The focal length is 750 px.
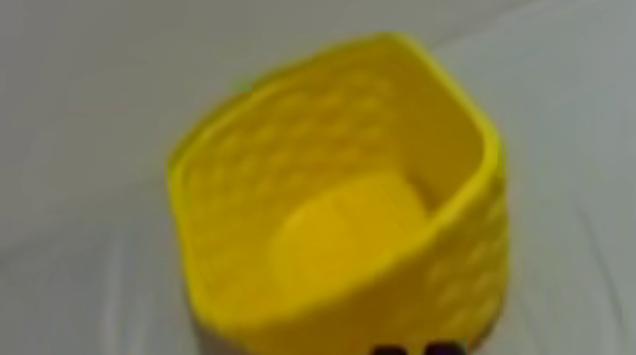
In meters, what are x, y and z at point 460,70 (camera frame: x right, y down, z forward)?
(0.130, -0.100, 0.675)

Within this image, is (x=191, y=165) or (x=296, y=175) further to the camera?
(x=296, y=175)

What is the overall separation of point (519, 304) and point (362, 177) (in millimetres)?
190

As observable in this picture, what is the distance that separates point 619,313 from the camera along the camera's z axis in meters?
0.407

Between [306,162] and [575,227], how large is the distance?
216mm

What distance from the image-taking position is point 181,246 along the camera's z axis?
0.443 meters

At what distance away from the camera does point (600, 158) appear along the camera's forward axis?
51.1 centimetres

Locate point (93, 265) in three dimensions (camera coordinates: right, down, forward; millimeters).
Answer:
(-217, 82, 689)

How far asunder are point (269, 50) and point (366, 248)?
9.80 inches

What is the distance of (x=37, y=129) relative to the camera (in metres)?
0.707

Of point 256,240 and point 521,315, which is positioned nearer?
point 521,315

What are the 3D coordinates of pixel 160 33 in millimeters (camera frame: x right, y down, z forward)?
(-148, -134, 677)

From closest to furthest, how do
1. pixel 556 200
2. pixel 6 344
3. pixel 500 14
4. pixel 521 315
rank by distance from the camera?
pixel 521 315
pixel 556 200
pixel 6 344
pixel 500 14

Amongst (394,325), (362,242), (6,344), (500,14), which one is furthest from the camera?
(500,14)

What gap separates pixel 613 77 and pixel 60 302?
1.751 ft

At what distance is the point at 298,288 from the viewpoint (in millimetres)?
534

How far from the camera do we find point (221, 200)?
548 mm

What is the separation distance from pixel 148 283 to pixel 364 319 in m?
0.306

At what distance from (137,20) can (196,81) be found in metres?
0.085

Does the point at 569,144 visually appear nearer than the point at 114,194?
Yes

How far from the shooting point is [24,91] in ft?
2.245

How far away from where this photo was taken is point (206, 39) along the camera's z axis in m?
0.686

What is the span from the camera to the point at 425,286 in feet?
1.231
